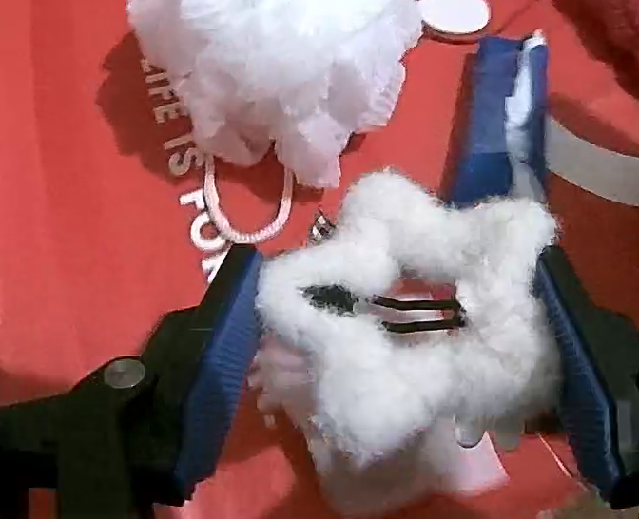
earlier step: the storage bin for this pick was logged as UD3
Question: Which lies at the greater depth: the spot at pixel [569, 493] or the white fluffy star @ [408, 340]? Use a full sentence.
Answer: Looking at the spot at pixel [569, 493] and the white fluffy star @ [408, 340], the one further back is the spot at pixel [569, 493].

Question: what's the real distance the spot at pixel [216, 407] to the white fluffy star @ [408, 340]
Use a full sentence.
Answer: The spot at pixel [216, 407] and the white fluffy star @ [408, 340] sit about 3.8 centimetres from each other.

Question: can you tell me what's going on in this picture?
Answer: a gripper with blue and black fingers is around a fluffy white star-shaped thing, with a white bath pouf and other items lying on red fabric with white lettering.

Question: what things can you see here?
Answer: fluffy white star, bath pouf, crumpled blue and white item, red fabric with lettering, gripper fingers

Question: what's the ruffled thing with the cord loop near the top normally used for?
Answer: scrubbing yourself in the bath or shower

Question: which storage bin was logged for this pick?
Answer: UD3

